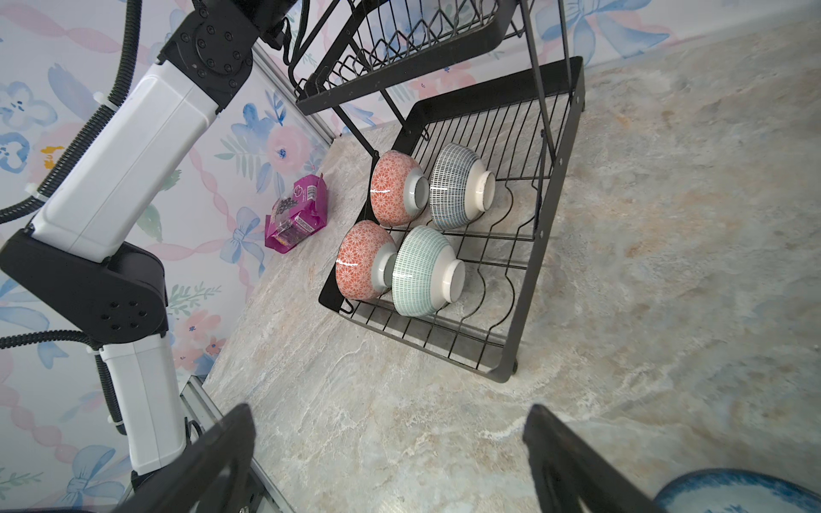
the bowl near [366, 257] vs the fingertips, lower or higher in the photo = higher
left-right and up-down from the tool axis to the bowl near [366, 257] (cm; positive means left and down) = 3.9, 8.8
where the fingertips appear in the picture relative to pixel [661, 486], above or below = above
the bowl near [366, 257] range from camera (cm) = 39.2
